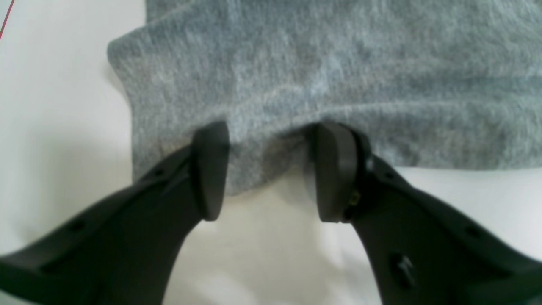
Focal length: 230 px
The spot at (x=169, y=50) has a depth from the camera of 14 cm.
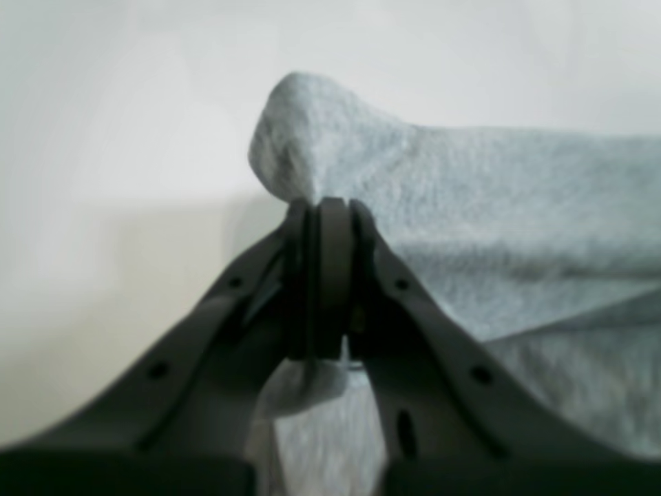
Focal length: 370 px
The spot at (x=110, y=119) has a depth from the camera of 28 cm.
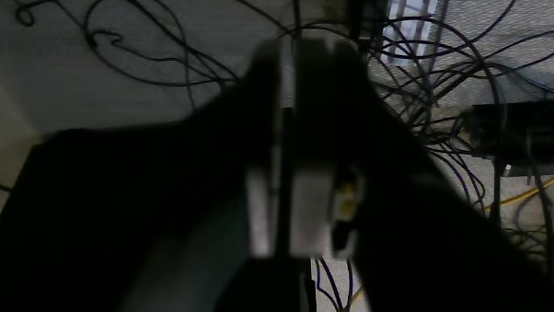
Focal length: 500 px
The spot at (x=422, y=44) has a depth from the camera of 78 cm.
